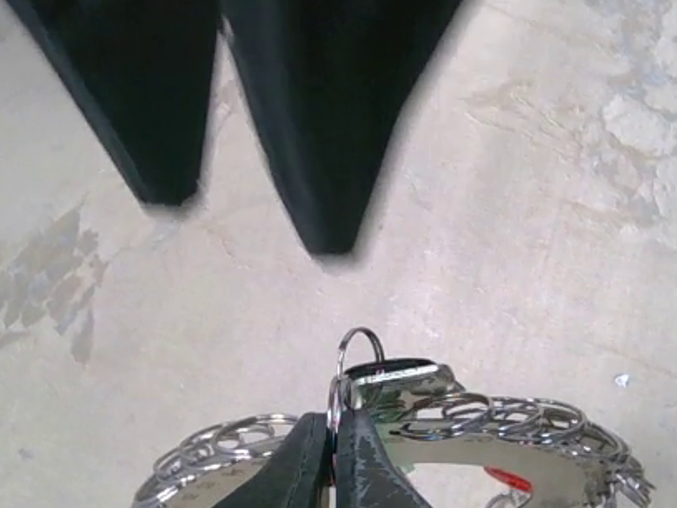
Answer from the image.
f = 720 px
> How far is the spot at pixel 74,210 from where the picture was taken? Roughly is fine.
Around 45 centimeters
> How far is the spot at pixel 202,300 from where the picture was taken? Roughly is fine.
Around 37 centimeters
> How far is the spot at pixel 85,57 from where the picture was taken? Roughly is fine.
Around 13 centimeters
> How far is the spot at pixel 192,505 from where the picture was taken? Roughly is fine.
Around 17 centimeters
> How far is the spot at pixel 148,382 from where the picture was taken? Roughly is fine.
Around 36 centimeters
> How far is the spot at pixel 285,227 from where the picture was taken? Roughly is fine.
Around 38 centimeters
